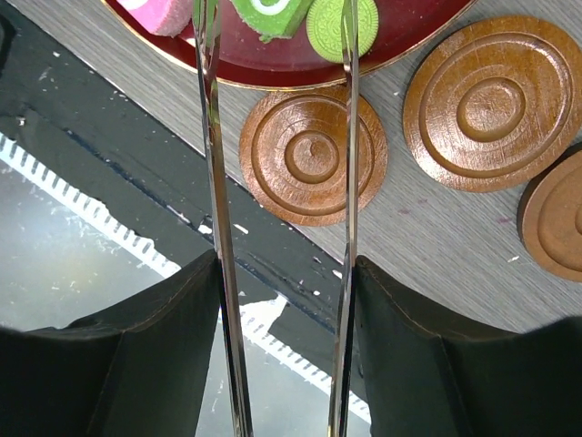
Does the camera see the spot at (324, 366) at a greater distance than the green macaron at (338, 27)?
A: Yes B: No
A

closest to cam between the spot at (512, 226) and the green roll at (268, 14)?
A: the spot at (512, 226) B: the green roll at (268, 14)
B

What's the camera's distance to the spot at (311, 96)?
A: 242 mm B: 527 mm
A

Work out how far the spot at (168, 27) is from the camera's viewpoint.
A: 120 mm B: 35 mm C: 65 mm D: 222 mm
D

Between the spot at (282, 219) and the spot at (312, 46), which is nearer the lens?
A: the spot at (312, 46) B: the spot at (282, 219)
A

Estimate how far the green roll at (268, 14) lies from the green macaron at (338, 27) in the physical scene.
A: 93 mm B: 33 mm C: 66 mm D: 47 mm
D

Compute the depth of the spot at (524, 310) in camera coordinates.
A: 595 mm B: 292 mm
B

